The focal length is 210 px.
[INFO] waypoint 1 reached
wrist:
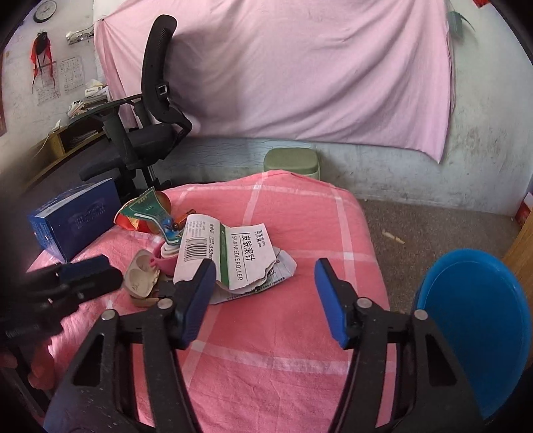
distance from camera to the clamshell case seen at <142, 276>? Its depth is about 15.2 cm.
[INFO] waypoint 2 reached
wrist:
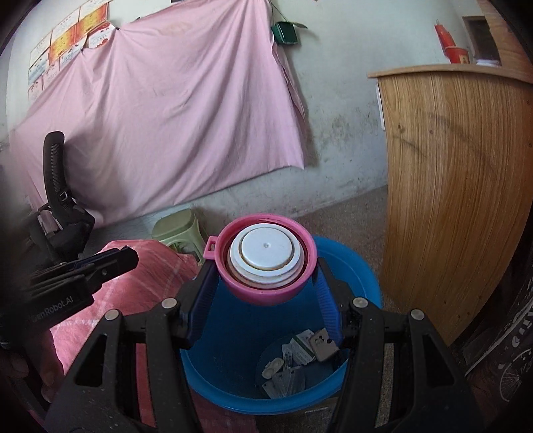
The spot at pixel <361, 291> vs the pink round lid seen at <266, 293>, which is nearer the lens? The pink round lid seen at <266, 293> is in front.
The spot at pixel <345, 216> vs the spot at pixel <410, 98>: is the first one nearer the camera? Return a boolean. False
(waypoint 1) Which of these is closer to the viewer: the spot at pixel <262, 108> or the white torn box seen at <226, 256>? It's the white torn box seen at <226, 256>.
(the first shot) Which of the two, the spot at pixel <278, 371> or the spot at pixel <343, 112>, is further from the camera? The spot at pixel <343, 112> is the more distant one.
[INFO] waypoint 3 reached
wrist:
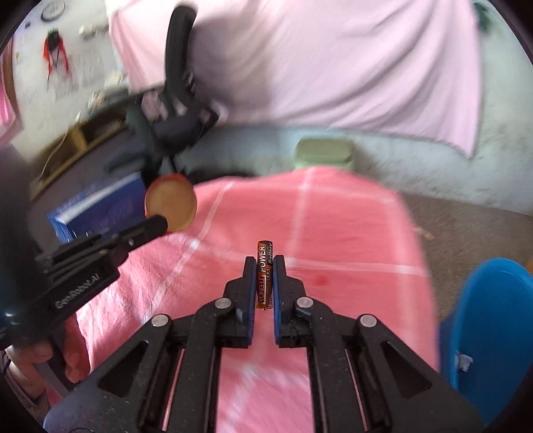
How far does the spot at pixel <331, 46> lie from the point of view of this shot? Its depth is about 59.2 cm.
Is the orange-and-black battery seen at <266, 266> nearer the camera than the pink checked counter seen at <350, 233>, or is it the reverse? The orange-and-black battery is nearer.
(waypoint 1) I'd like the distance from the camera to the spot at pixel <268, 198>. Roughly 25.0 cm from the viewpoint.
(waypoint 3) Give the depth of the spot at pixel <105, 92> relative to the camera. Estimated at 78.5 cm.
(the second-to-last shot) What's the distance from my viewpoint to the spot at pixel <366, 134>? Roughly 115.3 cm from the viewpoint.
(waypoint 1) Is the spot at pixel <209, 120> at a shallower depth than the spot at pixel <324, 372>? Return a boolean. False
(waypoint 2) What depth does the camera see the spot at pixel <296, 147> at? 100.5 cm from the camera.
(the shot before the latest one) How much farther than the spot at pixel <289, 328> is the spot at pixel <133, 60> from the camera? My estimate is 27.4 cm.
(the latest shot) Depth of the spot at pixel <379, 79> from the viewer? Around 60.0 cm.
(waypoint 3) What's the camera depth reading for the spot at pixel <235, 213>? The depth is 23.6 cm.
